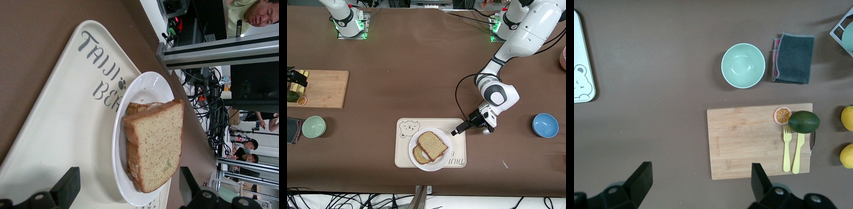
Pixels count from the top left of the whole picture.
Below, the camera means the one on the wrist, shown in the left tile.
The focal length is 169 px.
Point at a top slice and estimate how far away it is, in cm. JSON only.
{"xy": [157, 150], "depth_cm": 26.3}
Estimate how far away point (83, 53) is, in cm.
20.4
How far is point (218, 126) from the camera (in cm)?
106.7
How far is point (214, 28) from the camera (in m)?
0.509
